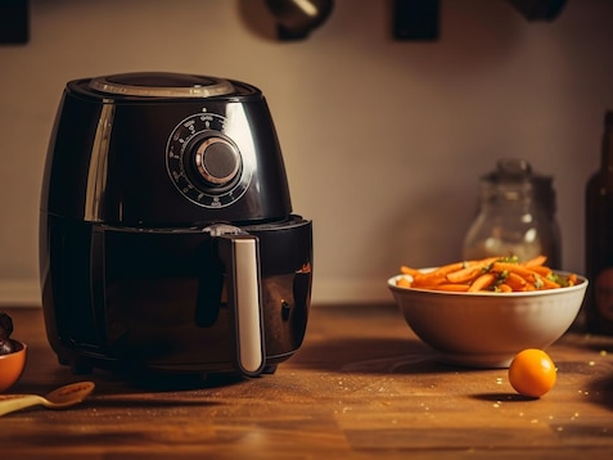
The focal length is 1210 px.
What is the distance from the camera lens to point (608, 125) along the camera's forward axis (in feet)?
5.10

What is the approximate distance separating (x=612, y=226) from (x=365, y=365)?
1.32ft

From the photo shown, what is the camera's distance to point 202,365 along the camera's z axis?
118 centimetres

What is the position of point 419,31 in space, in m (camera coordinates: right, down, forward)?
(0.17, -0.29, 1.79)

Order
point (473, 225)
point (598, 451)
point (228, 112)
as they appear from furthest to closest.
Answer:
point (473, 225) → point (228, 112) → point (598, 451)

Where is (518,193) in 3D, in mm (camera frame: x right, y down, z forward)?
(306, -53, 1740)

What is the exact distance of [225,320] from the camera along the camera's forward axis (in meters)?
1.17

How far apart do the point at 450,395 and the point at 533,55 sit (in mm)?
764

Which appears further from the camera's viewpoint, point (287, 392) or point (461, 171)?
point (461, 171)

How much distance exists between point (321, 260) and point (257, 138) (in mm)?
632

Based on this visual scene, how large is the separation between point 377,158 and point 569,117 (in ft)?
0.99

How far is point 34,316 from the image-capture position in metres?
1.71

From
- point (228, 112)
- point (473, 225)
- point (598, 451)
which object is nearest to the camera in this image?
point (598, 451)

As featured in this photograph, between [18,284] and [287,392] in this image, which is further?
[18,284]

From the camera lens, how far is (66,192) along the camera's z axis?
122cm

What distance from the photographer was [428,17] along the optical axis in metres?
1.79

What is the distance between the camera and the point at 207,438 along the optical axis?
1047 mm

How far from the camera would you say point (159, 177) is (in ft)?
3.83

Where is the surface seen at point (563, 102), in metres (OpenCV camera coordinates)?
(0.39, -0.19, 1.83)

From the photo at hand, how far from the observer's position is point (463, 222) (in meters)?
1.84

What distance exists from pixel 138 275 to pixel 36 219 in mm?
688

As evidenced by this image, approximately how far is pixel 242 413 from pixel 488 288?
345mm

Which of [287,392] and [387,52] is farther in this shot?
[387,52]
